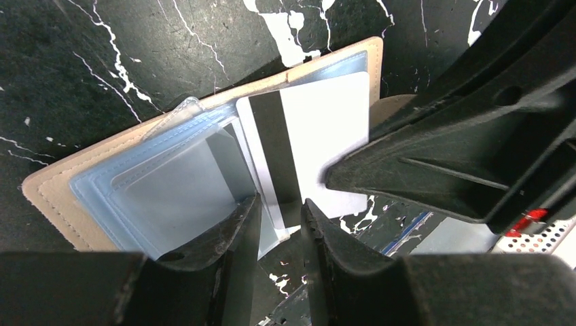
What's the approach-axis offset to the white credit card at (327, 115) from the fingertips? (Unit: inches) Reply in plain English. In the gripper's forward direction, the gap from the tips to the white credit card at (327, 115) measures 0.7 inches.
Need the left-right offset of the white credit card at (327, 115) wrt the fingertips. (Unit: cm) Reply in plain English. To line the gripper up with the white credit card at (327, 115), it needs to move 2.2 centimeters right.
